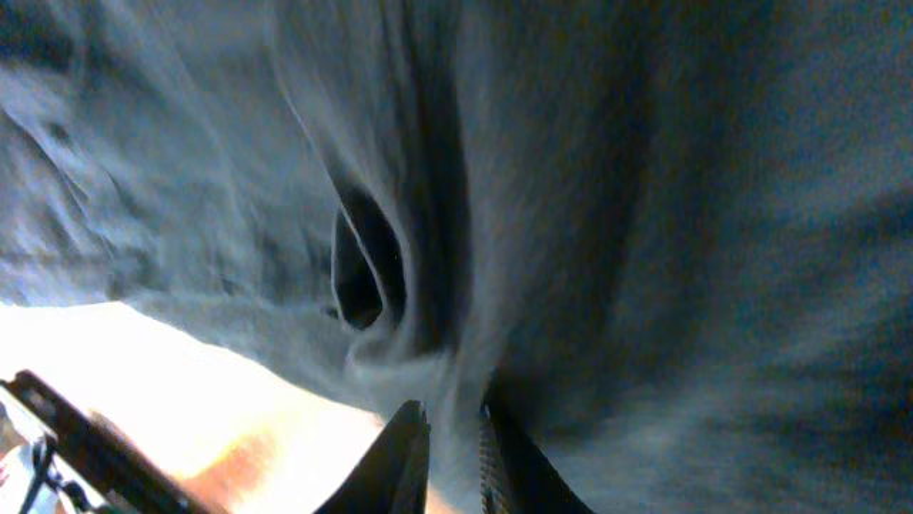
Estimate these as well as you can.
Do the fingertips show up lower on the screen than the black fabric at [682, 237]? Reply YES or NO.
YES
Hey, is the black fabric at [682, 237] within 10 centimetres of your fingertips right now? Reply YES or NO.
YES
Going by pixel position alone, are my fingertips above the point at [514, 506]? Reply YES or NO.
YES
